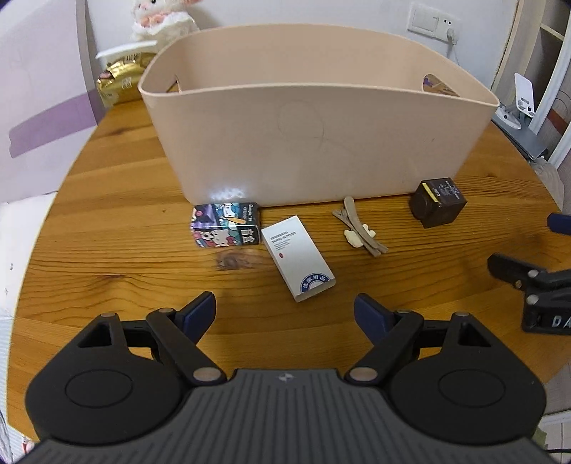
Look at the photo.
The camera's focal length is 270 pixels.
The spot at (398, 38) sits 25.4 centimeters from the camera.
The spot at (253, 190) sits 19.5 centimeters from the camera.
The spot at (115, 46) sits 42.0 centimeters from the camera.
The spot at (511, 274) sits 13.1 centimeters from the camera.
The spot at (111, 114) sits 34.4 centimeters from the camera.
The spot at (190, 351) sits 7.0 centimeters from the camera.
